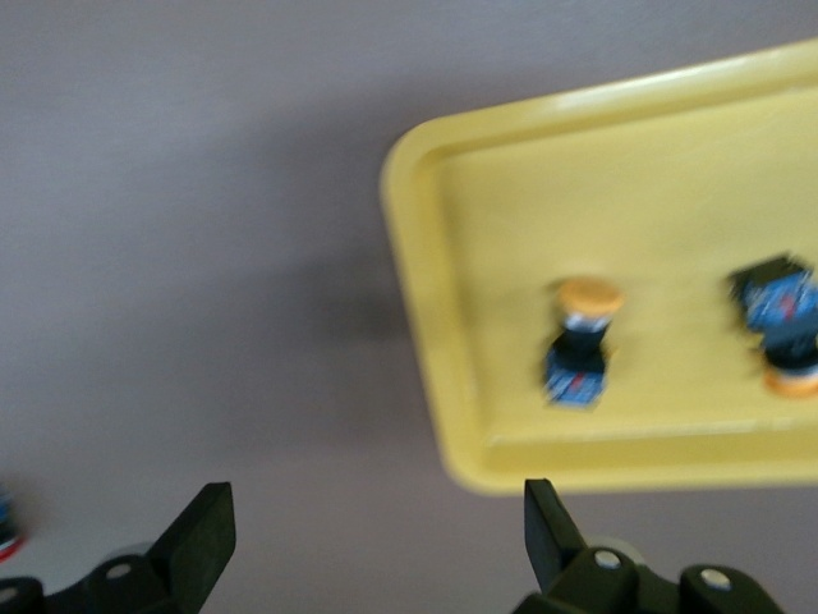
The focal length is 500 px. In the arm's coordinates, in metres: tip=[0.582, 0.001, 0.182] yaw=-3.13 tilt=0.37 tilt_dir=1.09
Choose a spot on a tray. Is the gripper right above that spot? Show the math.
Tray: pixel (665, 191)
Going straight down, the gripper lands at: (440, 290)
Offset right in the image ≈ 0.127 m
Offset up in the image ≈ 0.064 m
Image right, in the arm's axes = (cos(yaw), sin(yaw)) = (cos(-3.13), sin(-3.13)) = (-1.000, -0.012)
Image up, in the arm's axes = (-sin(yaw), cos(yaw)) = (0.012, -1.000)
Move = offset right × image right + offset up × image up = 0.127 × (-1.000, -0.012) + 0.064 × (0.012, -1.000) = (-0.126, -0.066) m
Goal = tip + move = (0.582, 0.001) + (-0.126, -0.066) = (0.456, -0.065) m
Distance to move = √((-0.126)² + (-0.066)²) = 0.142 m
Lined up (within 0.02 m)? 0.142 ≥ 0.02, so no
